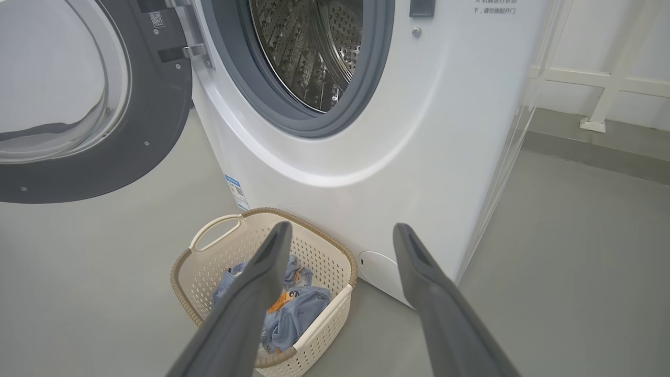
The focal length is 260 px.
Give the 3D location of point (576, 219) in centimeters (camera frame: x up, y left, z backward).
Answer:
(-7.0, -56.6, -57.2)

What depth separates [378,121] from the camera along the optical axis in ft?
0.98

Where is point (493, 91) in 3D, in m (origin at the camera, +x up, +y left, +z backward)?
(0.076, -0.124, -0.194)

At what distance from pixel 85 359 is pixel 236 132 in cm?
48.1

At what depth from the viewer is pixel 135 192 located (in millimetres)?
849

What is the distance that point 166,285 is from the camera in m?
0.54

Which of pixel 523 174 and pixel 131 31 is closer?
pixel 131 31

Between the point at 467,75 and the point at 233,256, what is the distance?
0.49 metres

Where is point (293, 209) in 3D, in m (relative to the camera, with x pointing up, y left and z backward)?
(-0.042, 0.077, -0.508)

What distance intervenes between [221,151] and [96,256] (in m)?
0.43

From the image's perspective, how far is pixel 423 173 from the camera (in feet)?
0.90

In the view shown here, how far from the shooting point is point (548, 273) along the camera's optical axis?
1.554 ft

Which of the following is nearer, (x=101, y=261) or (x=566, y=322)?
(x=566, y=322)

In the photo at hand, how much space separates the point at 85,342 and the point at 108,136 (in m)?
0.38

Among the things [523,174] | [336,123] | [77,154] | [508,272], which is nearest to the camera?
[336,123]

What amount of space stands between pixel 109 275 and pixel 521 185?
1054 millimetres

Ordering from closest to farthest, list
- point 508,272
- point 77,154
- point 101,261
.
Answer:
point 77,154 < point 508,272 < point 101,261

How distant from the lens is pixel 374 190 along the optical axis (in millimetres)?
336

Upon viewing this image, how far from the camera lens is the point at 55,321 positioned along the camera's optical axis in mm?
485

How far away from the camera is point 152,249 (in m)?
0.63

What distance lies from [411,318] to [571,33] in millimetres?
875

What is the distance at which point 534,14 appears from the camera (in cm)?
15.7

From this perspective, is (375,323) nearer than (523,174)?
Yes
